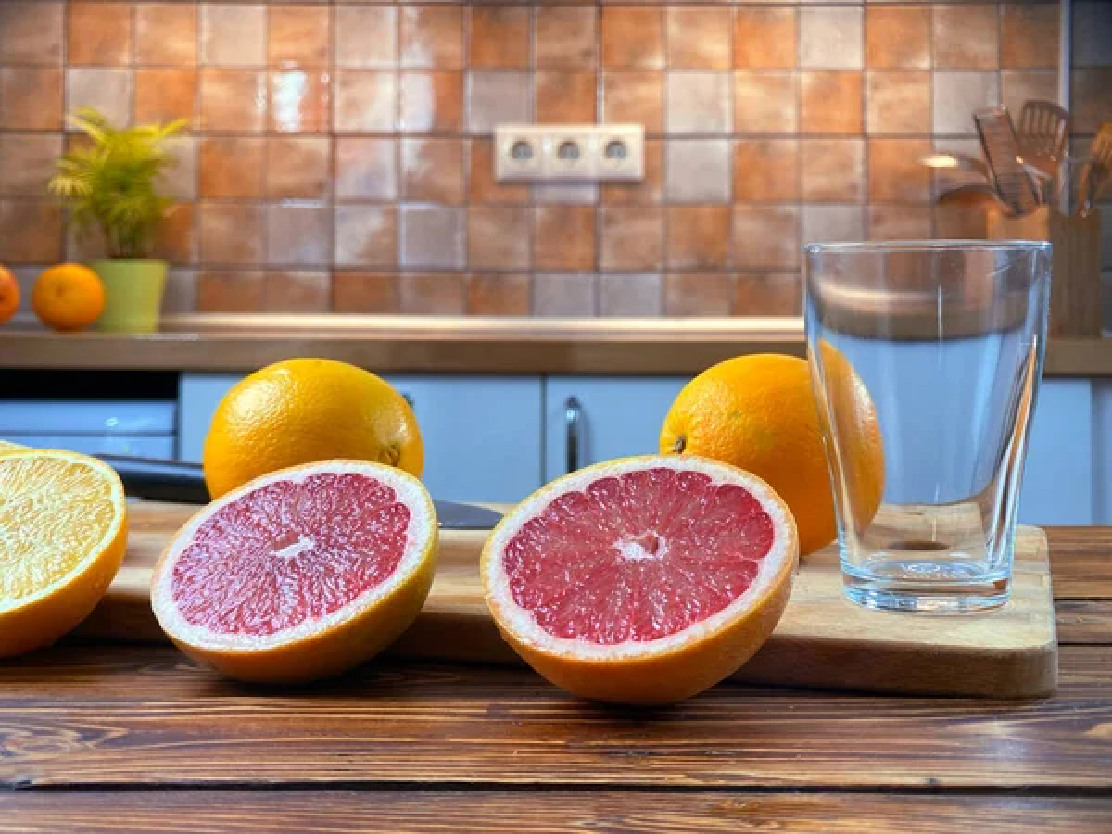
longest extent of the whole orange near (779, 436) (centimeters)	9
viewer distance to the halved orange near (644, 575) (centimeters)	73
the clear glass tumbler measured length (centimeters)	13
deeper of the whole orange near (779, 436) and the clear glass tumbler	whole orange
the halved orange near (644, 575) width across (centimeters)	11
the clear glass tumbler_width (centimeters)	8
